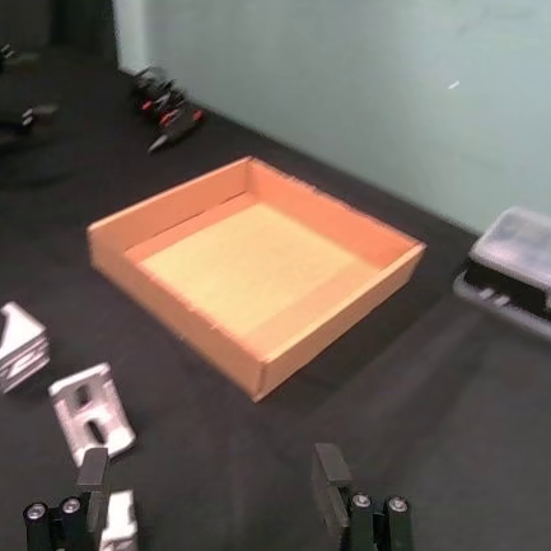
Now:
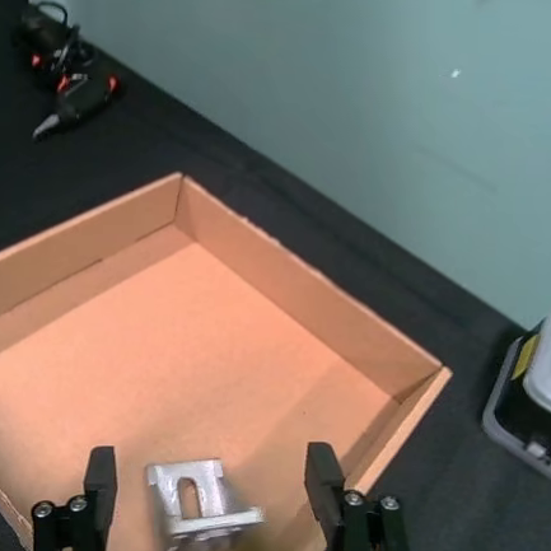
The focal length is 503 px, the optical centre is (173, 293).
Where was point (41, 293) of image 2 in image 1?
[169, 228]
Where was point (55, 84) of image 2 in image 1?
[159, 119]
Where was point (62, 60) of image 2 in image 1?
[164, 103]
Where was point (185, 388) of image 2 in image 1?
[259, 271]
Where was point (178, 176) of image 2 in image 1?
[246, 160]
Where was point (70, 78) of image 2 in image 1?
[170, 113]
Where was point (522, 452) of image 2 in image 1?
[476, 297]
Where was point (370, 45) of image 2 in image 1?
[385, 75]
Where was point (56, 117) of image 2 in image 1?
[165, 137]
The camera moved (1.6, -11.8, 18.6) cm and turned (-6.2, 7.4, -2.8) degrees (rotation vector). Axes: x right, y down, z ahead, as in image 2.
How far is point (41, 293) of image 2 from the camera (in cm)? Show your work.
Same point in image 1: (169, 228)
Lens distortion: small
With the camera's turn undone = (169, 228) rotated by (6.2, -7.4, 2.8) degrees = (107, 169)
Shift in y = 169 - 293 = -124 px
Pixels from centre = 169 - 293 = -124 px
Depth = (focal length * move down - pixels from centre * move ahead) / shift = (503 * (-11.8) - (-124) * 18.6) / (-124) = (-5935.4 - (-2306.4)) / (-124) = -3629 / (-124) = 29.3 cm
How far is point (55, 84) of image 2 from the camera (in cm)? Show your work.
Same point in image 1: (159, 119)
Lens distortion: small
With the camera's turn undone = (159, 119) rotated by (6.2, -7.4, 2.8) degrees = (102, 51)
Shift in x = 102 - 55 = 47 px
Pixels from centre = 102 - 173 = -71 px
Depth = (focal length * move right - pixels from centre * move ahead) / shift = (503 * 1.6 - (-71) * 18.6) / 47 = (804.8 - (-1320.6)) / 47 = 2125.4 / 47 = 45.2 cm
